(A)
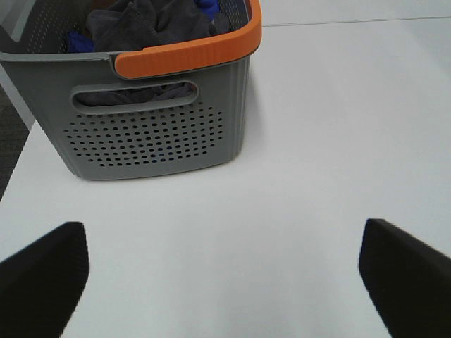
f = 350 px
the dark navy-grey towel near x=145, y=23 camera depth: 18.3 in
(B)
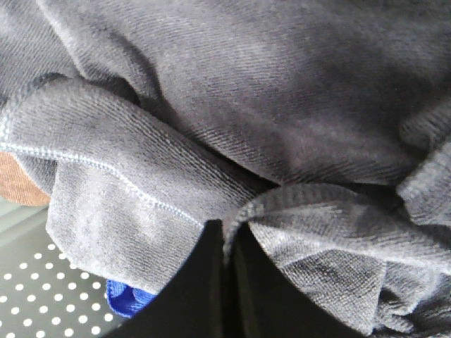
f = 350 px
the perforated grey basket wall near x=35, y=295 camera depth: 8.1 in
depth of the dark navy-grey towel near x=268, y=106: 5.8 in
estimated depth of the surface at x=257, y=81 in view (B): 5.8 in
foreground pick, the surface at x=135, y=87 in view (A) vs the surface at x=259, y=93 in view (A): the surface at x=135, y=87 in view (A)
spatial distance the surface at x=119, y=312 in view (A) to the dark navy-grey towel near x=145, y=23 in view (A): 13.8 in
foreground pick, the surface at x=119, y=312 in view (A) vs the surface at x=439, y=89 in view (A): the surface at x=119, y=312 in view (A)
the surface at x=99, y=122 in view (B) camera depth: 5.8 in
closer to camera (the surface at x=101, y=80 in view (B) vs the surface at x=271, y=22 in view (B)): the surface at x=271, y=22 in view (B)
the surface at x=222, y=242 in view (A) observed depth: 15.3 in
